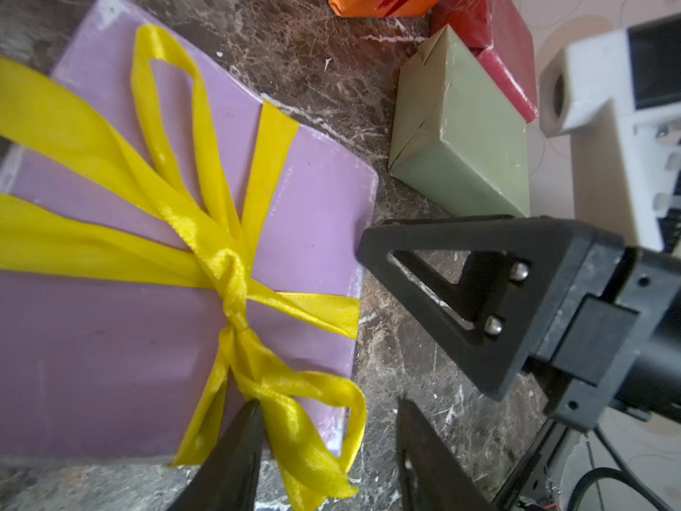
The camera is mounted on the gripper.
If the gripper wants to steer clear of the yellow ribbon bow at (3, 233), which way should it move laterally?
right
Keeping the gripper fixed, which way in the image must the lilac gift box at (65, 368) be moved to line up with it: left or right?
right
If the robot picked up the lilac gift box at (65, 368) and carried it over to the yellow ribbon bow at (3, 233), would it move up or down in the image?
up
